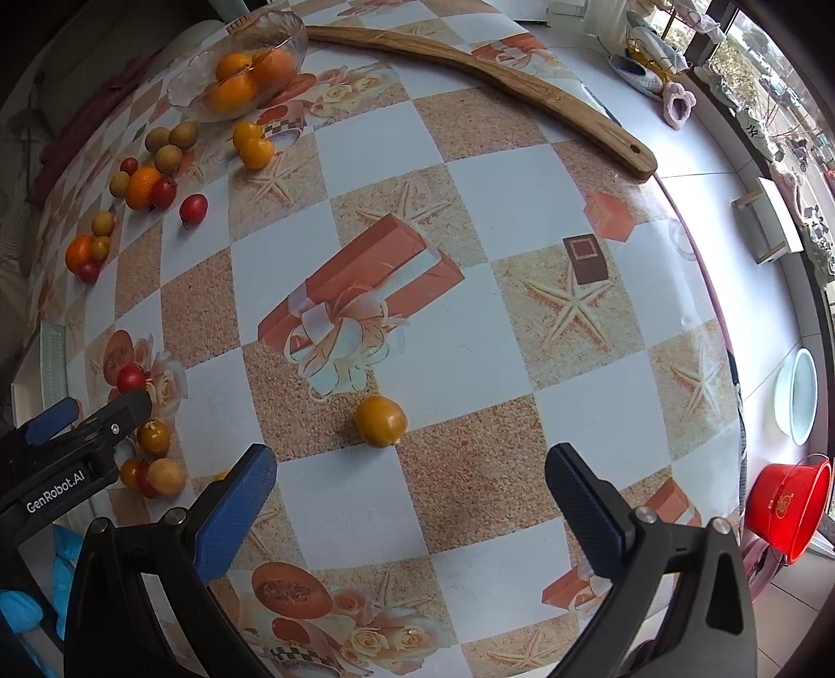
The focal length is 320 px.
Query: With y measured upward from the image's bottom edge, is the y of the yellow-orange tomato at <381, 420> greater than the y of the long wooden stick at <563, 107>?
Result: no
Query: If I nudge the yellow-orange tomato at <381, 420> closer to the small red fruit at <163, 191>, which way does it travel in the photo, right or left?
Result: left
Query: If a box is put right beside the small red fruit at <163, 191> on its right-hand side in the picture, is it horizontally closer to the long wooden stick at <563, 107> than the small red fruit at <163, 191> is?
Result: yes
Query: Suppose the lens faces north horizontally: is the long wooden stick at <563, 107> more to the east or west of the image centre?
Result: east
